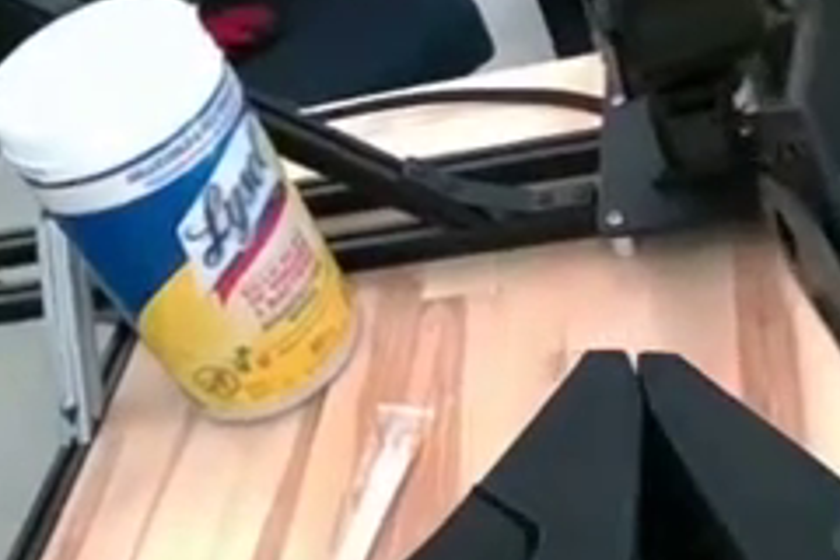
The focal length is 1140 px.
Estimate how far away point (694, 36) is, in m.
0.54
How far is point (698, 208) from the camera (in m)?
0.61
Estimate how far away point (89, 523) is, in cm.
59.4
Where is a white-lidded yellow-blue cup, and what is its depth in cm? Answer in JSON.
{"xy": [194, 236], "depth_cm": 53.3}
